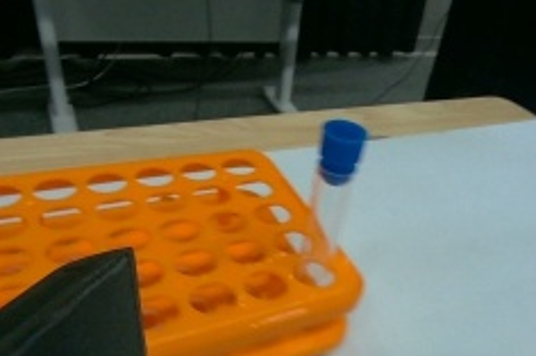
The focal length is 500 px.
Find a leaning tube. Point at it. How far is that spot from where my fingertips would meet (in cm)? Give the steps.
Where the fingertips would meet: pixel (378, 283), depth ~ 11.4 cm
Leaning tube: pixel (332, 198), depth ~ 18.6 cm
Ahead = object depth - fingertip depth = 18.6 - 11.4 = 7.2 cm
Right of the fingertips ~ -1.1 cm
Down from the fingertips ~ -2.7 cm
Total distance = sqrt(ahead**2 + right**2 + down**2) = sqrt(7.2**2 + (-1.1)**2 + (-2.7)**2) = 7.8 cm
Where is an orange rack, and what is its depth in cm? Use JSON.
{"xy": [205, 325], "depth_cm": 18.4}
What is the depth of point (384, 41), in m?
2.49
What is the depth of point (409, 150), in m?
0.43
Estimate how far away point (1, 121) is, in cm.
150.3
